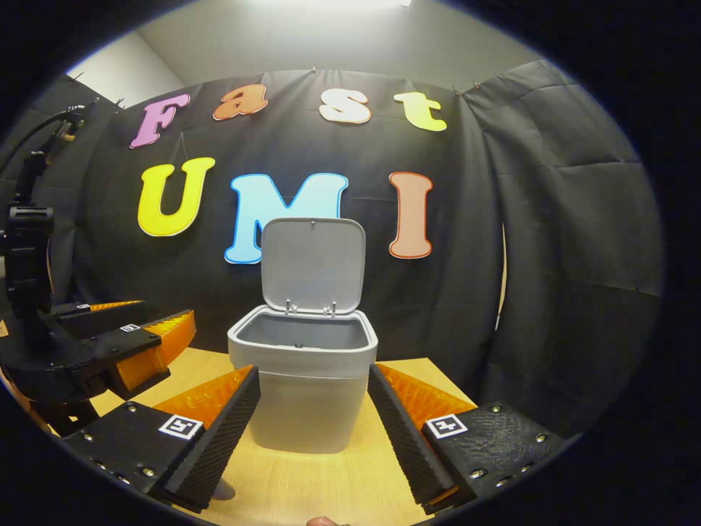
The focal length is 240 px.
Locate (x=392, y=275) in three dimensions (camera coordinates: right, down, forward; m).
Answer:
(0.127, 0.040, 0.690)

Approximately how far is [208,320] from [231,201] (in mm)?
424

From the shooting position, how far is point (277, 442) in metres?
0.256

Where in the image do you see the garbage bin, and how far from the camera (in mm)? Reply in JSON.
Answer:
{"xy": [301, 387], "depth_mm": 250}

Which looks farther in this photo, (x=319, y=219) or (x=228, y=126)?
(x=228, y=126)

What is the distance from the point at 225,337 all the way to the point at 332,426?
1.689 feet

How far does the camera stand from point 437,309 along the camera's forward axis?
2.380ft

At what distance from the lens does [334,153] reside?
2.099ft

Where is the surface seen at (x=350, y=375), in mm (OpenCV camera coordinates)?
(5, 151, 249)

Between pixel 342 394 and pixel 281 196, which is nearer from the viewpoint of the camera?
pixel 342 394

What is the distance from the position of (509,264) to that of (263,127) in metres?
0.940

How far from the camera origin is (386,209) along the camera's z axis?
0.665 meters

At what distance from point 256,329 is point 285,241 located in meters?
0.184

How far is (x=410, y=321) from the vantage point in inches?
28.18

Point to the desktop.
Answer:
(312, 482)

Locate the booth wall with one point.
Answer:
(561, 241)

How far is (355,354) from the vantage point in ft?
0.807

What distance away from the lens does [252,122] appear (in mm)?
603

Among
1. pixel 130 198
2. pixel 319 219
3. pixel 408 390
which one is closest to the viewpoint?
pixel 408 390

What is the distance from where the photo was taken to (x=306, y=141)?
0.628 metres
